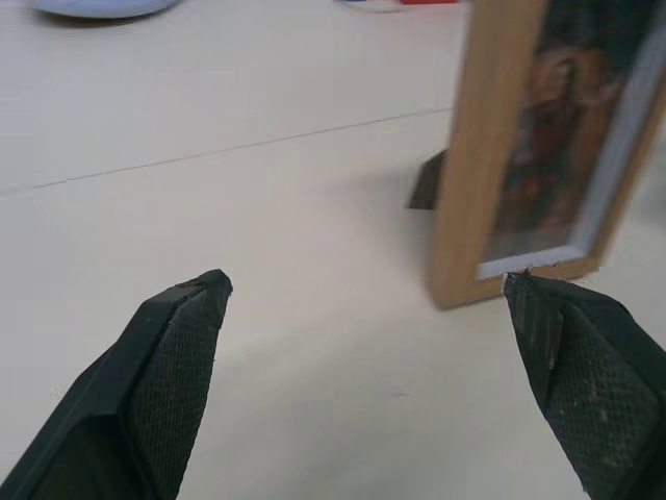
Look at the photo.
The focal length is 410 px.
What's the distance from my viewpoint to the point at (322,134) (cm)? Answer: It's about 31.1 centimeters away.
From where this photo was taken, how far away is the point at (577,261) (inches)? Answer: Estimated at 8.5 inches.
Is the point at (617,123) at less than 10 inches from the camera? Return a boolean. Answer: True
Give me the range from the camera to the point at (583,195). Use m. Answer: The depth is 0.194 meters.
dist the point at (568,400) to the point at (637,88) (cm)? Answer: About 15.7 centimeters apart.
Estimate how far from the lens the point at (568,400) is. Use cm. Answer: Roughly 7.3 centimeters.
